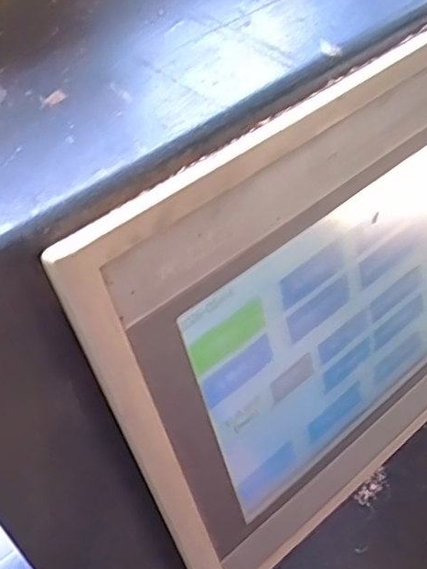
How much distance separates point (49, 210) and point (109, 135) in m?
0.028

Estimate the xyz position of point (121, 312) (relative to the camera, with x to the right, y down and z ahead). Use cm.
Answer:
(-2.2, 0.7, 14.4)

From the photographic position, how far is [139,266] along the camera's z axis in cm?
14.4

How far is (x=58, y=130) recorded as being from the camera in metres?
0.154

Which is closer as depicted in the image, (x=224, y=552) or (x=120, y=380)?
(x=120, y=380)

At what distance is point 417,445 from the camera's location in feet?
2.051

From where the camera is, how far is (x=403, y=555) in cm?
55.9

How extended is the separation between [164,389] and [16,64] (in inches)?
3.72

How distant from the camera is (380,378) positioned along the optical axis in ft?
0.758

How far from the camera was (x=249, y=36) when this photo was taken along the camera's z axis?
0.598 feet

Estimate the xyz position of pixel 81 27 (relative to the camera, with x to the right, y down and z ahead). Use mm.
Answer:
(-37, -70, 181)

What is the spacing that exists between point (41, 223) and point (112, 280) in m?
0.020

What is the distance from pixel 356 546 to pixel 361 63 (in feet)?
1.632

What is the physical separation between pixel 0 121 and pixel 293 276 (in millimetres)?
92

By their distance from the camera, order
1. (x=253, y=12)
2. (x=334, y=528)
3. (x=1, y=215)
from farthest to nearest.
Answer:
(x=334, y=528)
(x=253, y=12)
(x=1, y=215)

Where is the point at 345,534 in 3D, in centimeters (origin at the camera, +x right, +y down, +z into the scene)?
(13.0, 24.6, 56.3)

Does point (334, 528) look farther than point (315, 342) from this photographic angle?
Yes

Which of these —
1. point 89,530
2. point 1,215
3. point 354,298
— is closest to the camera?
point 1,215

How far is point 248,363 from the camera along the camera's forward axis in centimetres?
18.4

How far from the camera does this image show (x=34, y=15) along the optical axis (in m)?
0.184

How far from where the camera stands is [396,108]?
0.628 ft

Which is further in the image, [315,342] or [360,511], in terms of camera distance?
[360,511]

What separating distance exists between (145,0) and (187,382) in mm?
113
